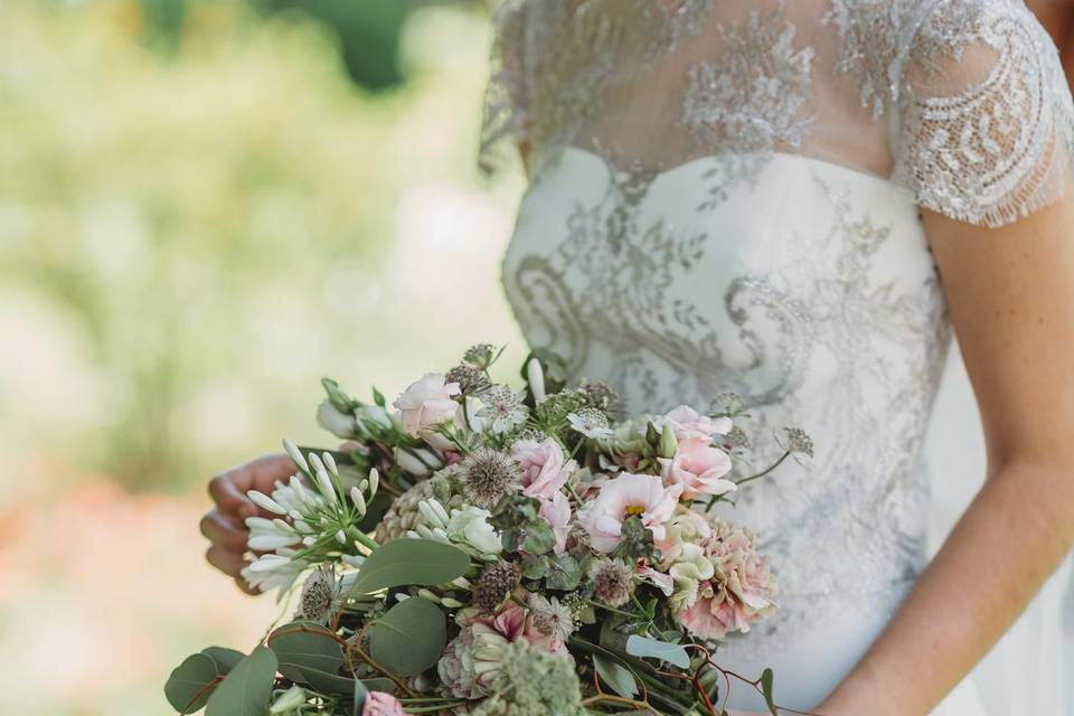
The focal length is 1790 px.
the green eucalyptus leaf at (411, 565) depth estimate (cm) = 112
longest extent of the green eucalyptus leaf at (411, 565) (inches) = 3
